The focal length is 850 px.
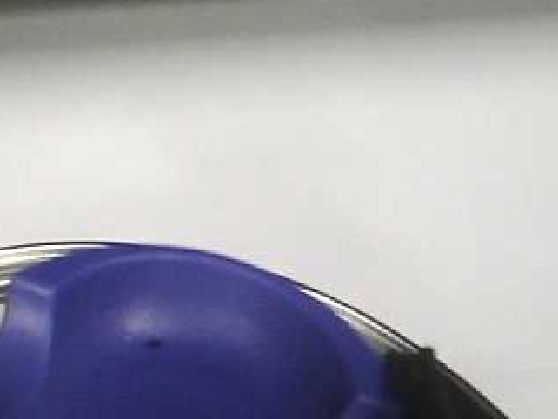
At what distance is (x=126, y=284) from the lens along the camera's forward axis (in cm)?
11.9

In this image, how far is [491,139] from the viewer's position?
1.435 ft

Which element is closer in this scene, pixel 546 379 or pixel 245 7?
pixel 245 7

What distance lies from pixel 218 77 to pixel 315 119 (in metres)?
0.053

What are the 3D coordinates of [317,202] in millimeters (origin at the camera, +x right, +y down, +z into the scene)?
(19, -4, 428)

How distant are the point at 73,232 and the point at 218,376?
297 mm

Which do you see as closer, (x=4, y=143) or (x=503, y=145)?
(x=4, y=143)

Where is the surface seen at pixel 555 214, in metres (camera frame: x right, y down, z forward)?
(0.141, 0.002, 0.469)

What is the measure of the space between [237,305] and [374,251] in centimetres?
33.3

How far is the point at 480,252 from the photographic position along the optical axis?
468 millimetres

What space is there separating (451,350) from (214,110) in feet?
0.664

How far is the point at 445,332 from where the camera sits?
0.488 m

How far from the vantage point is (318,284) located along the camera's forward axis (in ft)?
1.480

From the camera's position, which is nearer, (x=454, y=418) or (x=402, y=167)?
(x=454, y=418)

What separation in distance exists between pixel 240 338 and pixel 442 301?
14.56 inches

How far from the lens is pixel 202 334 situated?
12.0 cm

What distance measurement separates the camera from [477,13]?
40.5 centimetres

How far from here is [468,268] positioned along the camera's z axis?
470mm

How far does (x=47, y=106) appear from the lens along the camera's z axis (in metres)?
0.367

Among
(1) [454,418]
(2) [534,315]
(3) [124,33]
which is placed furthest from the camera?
(2) [534,315]

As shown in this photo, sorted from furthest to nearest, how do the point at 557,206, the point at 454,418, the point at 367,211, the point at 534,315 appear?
the point at 534,315 → the point at 557,206 → the point at 367,211 → the point at 454,418

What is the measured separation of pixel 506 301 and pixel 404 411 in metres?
0.399

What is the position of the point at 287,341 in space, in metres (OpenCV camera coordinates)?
(0.001, 0.018, 0.118)
